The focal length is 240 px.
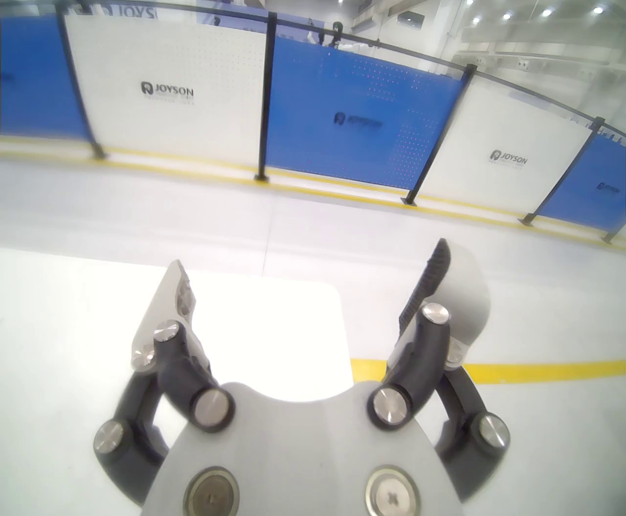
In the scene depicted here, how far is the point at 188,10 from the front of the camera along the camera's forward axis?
1.421m

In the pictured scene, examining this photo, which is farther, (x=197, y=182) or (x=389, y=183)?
(x=389, y=183)

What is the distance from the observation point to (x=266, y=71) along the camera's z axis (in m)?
1.655

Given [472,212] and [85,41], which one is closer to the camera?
[85,41]

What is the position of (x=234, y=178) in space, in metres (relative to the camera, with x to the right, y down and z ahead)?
(-0.630, -0.588, 2.021)

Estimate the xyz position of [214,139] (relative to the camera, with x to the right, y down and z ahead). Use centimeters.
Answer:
(-78.9, -89.7, 196.2)

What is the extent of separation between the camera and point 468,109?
1824mm

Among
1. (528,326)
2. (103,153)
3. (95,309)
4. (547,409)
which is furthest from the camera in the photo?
(103,153)

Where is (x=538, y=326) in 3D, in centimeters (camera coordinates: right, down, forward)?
(143.0, 50.1, 136.0)

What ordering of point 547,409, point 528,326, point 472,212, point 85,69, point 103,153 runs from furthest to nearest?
point 472,212 > point 103,153 > point 85,69 > point 528,326 > point 547,409

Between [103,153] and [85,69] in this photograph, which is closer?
[85,69]

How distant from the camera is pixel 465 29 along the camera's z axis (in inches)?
69.65

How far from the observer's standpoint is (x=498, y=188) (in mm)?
2280

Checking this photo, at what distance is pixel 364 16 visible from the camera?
5.276 feet

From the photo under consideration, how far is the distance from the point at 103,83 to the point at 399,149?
7.906ft

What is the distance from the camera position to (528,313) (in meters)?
1.431

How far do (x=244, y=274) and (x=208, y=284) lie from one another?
0.865 meters

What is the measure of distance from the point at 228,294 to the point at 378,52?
79.02 inches

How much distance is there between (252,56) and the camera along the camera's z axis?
1.600 m

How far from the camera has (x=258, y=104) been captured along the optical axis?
5.888 ft

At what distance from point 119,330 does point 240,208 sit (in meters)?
1.449

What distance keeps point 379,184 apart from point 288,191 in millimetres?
880

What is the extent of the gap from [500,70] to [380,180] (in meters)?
1.268
